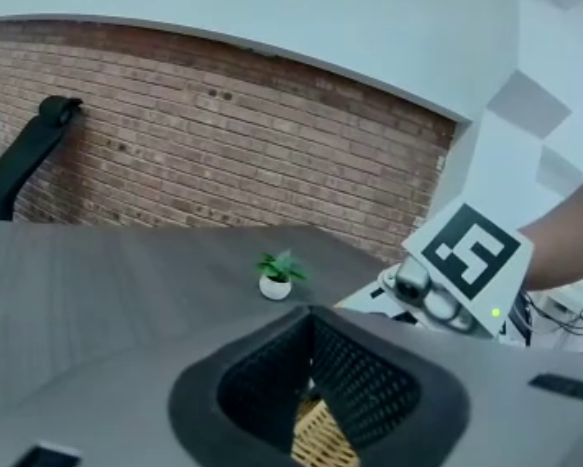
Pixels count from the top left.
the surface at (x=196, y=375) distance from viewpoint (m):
0.069
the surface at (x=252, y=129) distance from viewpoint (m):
1.006
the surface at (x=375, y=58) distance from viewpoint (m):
0.778
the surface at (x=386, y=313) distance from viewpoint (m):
0.199
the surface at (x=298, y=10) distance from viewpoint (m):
0.722
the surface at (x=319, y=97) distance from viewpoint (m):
0.958
